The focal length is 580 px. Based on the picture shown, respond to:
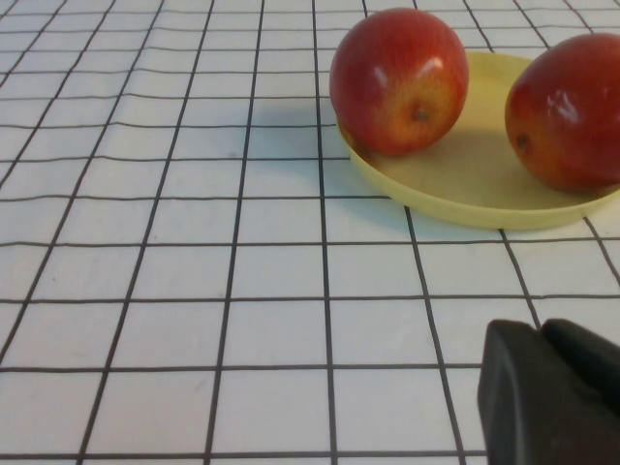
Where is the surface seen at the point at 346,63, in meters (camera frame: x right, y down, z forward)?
(0.023, -0.100, 0.331)

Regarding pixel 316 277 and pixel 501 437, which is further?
pixel 316 277

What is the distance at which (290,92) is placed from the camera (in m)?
0.442

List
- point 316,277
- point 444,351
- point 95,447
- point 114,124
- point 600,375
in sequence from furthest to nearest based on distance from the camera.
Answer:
point 114,124 → point 316,277 → point 444,351 → point 95,447 → point 600,375

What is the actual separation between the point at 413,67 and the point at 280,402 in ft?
0.615

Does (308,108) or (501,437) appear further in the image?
(308,108)

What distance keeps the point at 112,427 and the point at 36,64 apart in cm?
36.2

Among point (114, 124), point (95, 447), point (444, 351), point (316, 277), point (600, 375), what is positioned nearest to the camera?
point (600, 375)

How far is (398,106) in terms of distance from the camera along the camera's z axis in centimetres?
32.3

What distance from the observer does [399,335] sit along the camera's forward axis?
26.9cm

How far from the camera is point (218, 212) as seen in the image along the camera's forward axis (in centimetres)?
33.8

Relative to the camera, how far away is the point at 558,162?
0.304 meters

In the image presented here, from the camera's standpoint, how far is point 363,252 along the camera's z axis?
0.310 meters

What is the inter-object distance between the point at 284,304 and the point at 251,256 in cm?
3.9

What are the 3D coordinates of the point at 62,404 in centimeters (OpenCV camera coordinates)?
(-10.2, 6.9, 24.7)

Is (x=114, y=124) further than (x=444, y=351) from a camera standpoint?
Yes

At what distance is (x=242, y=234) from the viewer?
0.323 meters

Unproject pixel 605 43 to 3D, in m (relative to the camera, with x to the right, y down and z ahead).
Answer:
(0.149, -0.098, 0.292)

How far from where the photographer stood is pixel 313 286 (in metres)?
0.293

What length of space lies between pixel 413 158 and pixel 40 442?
256 millimetres

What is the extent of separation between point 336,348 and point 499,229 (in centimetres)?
12.1

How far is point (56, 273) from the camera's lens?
30.4 centimetres

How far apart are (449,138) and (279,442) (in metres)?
0.238
